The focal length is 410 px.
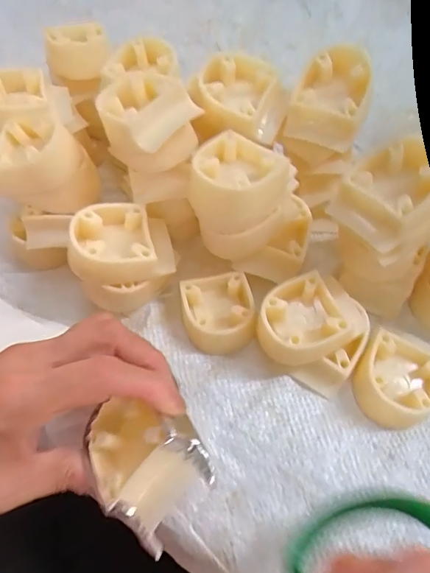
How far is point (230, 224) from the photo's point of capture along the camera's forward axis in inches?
9.75

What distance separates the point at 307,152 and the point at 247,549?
9.59 inches

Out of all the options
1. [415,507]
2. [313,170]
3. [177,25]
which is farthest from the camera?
[177,25]

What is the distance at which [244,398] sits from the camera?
10.05 inches

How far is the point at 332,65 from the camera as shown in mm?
268

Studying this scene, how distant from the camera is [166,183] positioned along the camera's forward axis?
277 mm

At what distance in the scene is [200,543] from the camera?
0.219m

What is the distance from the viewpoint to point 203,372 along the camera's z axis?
0.265 metres

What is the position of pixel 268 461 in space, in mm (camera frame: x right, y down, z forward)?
(31, 101, 238)

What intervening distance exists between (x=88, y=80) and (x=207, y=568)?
0.336 m

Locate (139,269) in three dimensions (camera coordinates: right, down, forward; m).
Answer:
(-0.045, -0.010, 0.247)

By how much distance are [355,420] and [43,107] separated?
0.932 ft

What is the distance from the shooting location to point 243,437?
24.4 cm

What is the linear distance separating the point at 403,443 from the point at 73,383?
194 mm

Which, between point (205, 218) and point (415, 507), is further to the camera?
point (205, 218)

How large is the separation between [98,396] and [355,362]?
0.157 metres

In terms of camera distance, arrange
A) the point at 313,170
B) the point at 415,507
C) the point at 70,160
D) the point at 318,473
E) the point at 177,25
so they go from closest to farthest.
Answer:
the point at 415,507
the point at 318,473
the point at 70,160
the point at 313,170
the point at 177,25

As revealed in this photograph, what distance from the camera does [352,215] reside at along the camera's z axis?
244 mm

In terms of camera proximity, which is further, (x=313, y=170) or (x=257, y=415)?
(x=313, y=170)

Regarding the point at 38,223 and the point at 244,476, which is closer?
the point at 244,476

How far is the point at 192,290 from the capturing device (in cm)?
27.8

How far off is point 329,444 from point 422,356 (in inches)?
3.12

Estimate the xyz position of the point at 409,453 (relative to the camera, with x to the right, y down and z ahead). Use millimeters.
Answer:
(114, 98, 243)
